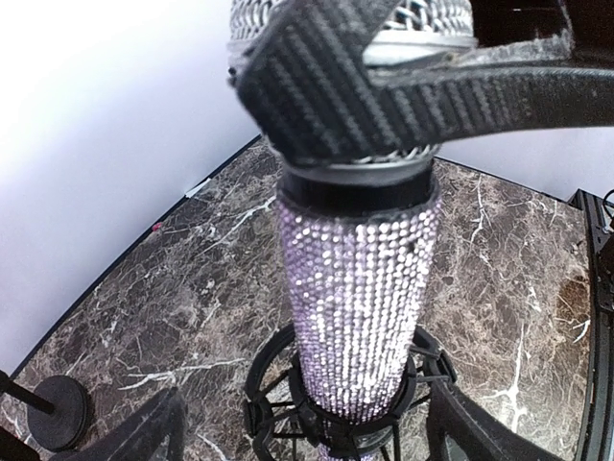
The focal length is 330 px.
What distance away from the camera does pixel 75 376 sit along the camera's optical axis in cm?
34.8

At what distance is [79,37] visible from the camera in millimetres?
322

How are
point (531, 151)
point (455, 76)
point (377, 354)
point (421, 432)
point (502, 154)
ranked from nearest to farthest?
point (455, 76), point (377, 354), point (421, 432), point (531, 151), point (502, 154)

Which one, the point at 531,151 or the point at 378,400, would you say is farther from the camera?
the point at 531,151

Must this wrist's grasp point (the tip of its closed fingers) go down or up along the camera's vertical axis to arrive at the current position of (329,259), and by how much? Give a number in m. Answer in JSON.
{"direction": "up", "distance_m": 0.048}

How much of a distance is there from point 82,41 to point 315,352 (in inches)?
19.03

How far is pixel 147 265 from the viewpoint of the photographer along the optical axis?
1.577 ft

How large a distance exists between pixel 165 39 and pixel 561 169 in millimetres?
799

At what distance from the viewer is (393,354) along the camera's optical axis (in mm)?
91

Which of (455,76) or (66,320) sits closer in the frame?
(455,76)

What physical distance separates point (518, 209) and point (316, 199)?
0.58 metres

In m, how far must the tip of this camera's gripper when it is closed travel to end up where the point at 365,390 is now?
0.02

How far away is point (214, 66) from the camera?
0.56 m

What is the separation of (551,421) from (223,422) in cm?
38.2

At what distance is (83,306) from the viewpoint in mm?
429

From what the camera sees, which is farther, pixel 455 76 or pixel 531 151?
pixel 531 151

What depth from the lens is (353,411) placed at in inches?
4.14

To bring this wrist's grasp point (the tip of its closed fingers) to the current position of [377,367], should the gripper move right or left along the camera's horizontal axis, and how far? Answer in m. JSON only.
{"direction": "right", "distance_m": 0.021}

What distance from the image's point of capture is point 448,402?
7.7 cm

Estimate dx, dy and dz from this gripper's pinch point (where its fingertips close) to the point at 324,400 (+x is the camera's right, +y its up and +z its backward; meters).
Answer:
(0.007, -0.006, -0.015)

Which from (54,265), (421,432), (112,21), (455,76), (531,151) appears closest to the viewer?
(455,76)

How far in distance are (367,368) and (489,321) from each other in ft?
1.20

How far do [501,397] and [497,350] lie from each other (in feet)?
0.20

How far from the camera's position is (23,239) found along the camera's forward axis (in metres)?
0.35

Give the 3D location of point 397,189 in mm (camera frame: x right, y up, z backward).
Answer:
(19, 8, -62)

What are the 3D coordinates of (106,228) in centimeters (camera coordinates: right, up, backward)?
(-31.6, 0.6, -47.9)

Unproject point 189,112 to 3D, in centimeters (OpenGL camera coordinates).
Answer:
(-20.1, 21.8, -55.5)
